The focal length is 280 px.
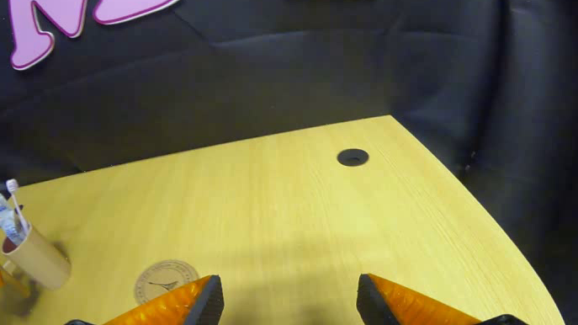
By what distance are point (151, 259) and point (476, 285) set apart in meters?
0.415

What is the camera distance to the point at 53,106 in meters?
0.377

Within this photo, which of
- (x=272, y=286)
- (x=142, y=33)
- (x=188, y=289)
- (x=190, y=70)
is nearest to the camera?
(x=188, y=289)

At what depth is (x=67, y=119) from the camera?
1.351 ft

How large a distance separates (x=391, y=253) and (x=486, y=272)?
127 mm

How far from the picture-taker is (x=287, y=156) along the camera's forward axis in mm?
488

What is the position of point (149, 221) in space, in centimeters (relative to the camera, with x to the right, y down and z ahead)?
(-22.6, 10.8, 38.7)

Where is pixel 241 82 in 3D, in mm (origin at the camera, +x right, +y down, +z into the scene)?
(-84, -163, 456)

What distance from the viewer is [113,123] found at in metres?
0.454

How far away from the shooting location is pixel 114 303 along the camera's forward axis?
0.252 metres

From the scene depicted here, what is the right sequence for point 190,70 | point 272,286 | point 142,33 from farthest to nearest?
point 190,70
point 142,33
point 272,286

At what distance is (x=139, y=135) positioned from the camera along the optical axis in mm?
493

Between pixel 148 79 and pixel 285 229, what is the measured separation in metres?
0.365

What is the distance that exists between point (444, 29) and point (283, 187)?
460 mm

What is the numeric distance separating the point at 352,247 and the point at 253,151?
296mm

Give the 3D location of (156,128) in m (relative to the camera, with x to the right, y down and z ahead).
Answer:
(-0.266, -0.078, 0.491)

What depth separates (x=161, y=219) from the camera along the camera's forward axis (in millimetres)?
389

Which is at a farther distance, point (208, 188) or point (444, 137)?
point (444, 137)

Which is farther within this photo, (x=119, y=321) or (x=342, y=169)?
(x=342, y=169)

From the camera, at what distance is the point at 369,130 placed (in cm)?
52.1

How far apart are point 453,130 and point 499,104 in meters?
0.133

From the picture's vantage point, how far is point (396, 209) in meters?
0.343

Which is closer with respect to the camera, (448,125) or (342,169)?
(342,169)
